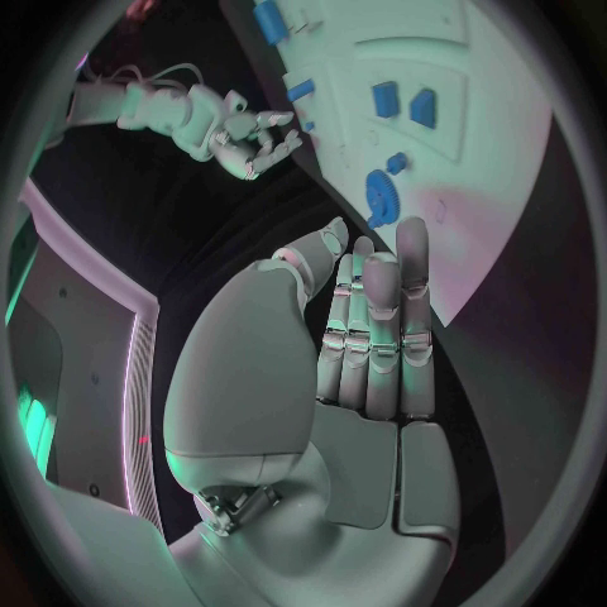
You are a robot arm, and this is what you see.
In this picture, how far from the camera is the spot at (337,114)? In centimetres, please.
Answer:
Approximately 17.3 centimetres
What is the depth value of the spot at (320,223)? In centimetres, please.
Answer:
Approximately 70.3 centimetres
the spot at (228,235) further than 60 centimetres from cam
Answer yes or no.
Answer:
Yes
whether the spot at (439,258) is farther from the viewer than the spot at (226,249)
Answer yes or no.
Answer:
No
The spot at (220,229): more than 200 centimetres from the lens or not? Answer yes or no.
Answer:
No
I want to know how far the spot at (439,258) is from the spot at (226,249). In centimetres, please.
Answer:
Approximately 102.6 centimetres
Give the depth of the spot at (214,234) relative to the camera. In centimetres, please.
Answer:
Approximately 108.1 centimetres
